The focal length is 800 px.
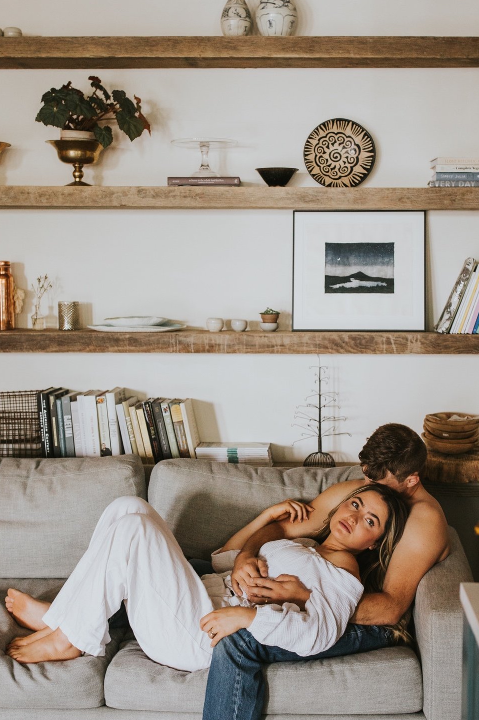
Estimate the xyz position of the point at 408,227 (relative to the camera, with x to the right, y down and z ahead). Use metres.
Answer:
(0.65, -0.51, 3.07)

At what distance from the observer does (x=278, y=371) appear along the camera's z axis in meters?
3.20

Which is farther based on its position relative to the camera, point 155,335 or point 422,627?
point 155,335

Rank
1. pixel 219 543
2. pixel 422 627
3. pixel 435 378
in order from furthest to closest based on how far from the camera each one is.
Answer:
pixel 435 378 → pixel 219 543 → pixel 422 627

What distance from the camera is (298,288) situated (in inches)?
123

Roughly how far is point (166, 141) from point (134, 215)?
31 cm

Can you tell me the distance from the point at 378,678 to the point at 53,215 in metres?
2.14

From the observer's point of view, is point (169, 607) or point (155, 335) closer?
point (169, 607)

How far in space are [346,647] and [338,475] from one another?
730 mm

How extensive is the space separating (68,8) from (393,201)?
1.47 m

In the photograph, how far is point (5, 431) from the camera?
3106 millimetres

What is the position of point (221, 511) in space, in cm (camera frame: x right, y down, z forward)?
(-6, 51, 267)

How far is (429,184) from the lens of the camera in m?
2.92

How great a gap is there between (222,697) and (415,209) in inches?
72.7

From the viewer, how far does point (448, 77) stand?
10.0 ft

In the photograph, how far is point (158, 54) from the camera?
2909mm

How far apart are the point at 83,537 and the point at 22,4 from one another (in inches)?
80.6

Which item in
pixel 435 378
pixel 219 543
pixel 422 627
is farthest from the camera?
pixel 435 378

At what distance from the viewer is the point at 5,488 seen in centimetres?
274

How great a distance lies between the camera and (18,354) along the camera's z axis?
10.8 feet

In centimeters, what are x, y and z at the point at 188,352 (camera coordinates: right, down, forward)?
(-19, -3, 296)

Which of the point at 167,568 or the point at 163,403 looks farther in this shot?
the point at 163,403

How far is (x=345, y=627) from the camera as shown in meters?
2.11
